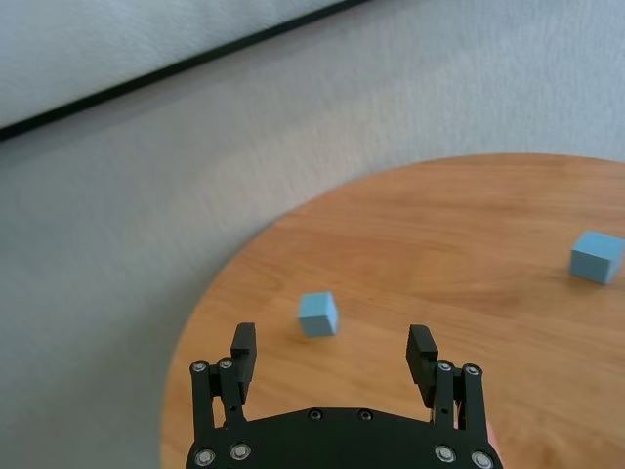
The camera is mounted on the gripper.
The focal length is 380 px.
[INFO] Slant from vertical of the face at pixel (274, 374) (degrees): 90
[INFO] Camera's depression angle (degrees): 33
